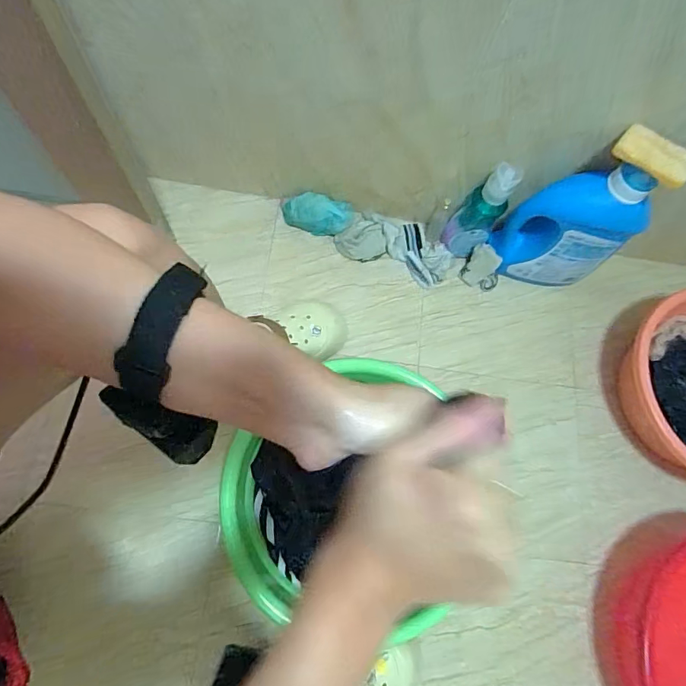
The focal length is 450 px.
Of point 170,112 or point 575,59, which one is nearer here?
point 575,59

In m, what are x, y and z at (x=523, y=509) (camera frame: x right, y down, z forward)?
(0.299, 0.275, 0.749)

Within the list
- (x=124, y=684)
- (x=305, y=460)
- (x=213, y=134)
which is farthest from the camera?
(x=213, y=134)

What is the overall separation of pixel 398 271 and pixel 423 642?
0.600 metres

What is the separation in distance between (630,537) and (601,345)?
0.331 metres

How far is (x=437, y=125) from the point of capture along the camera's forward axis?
673mm

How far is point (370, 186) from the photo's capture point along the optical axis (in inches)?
32.25

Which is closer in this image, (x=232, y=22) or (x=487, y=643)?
(x=232, y=22)

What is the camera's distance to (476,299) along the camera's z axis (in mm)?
847

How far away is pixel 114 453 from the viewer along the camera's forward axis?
70.8cm

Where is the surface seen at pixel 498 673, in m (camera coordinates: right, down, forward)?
(0.229, 0.487, 0.666)

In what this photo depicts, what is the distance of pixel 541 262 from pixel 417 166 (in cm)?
27.5

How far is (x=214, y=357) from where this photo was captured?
23.1 cm

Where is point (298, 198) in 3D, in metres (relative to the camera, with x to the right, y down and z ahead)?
(-0.081, -0.265, 0.827)

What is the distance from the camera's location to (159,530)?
0.689 m

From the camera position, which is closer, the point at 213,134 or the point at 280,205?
the point at 213,134

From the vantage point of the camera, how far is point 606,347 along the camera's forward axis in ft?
2.765

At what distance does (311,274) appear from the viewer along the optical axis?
0.846m

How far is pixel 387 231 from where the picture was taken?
834 mm

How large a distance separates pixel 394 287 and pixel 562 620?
0.599 metres

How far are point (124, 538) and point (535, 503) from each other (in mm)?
654

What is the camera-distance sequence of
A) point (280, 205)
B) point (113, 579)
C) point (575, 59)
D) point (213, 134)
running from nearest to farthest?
point (575, 59) → point (113, 579) → point (213, 134) → point (280, 205)

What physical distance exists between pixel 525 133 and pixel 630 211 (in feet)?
0.622
